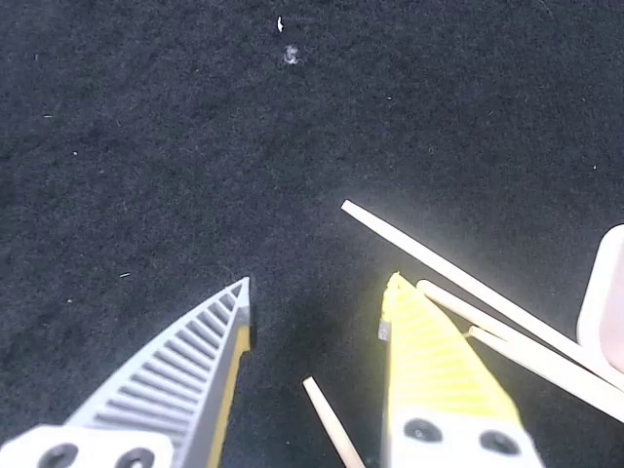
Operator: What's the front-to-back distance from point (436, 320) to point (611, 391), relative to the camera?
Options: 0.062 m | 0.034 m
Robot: 0.062 m
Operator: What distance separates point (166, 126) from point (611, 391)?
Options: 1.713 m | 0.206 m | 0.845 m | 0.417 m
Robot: 0.206 m
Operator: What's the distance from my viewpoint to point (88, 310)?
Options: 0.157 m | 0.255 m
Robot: 0.157 m
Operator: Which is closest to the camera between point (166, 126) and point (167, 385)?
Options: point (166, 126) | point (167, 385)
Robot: point (167, 385)
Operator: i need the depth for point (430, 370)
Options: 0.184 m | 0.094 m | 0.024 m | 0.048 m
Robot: 0.094 m
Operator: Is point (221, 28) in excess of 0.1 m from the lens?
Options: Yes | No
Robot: Yes
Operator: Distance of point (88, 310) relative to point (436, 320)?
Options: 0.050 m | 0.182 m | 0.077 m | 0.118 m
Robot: 0.118 m
